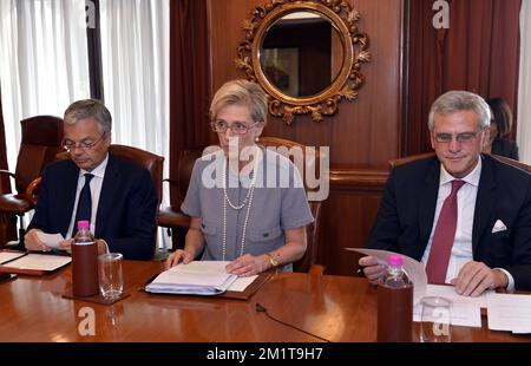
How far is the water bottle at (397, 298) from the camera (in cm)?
111.6
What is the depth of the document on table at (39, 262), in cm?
184.0
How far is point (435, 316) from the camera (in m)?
1.250
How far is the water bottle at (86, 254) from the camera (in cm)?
149.6
